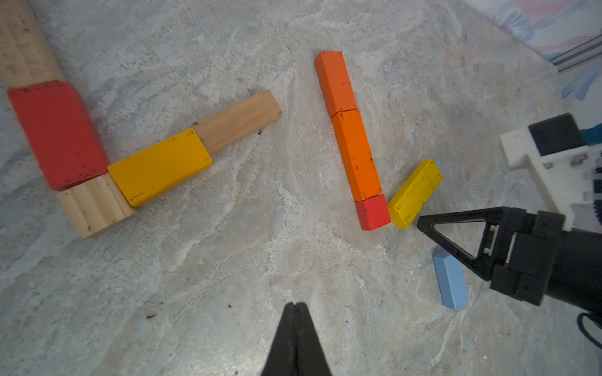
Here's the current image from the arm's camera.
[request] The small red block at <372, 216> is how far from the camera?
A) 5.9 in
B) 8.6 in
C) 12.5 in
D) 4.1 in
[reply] B
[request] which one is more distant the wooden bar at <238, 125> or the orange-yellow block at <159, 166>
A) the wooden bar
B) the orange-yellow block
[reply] A
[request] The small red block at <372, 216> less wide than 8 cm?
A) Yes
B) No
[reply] A
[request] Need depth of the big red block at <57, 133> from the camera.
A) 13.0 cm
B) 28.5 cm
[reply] A
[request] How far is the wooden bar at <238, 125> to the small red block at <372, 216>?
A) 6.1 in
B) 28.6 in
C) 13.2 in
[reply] A
